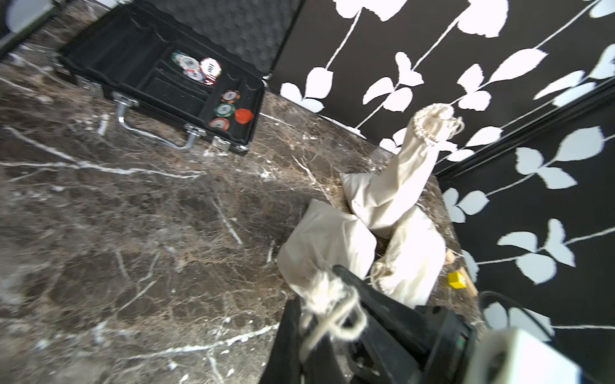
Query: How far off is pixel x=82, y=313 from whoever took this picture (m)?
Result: 0.236 m.
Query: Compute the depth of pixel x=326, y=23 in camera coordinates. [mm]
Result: 478 mm.
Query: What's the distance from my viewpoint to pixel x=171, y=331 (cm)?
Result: 26.7 cm.
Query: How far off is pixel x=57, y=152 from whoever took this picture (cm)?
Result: 28.6 cm.
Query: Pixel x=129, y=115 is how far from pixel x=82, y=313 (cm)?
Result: 27.3 cm.
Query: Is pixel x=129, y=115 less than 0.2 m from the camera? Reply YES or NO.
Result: NO.
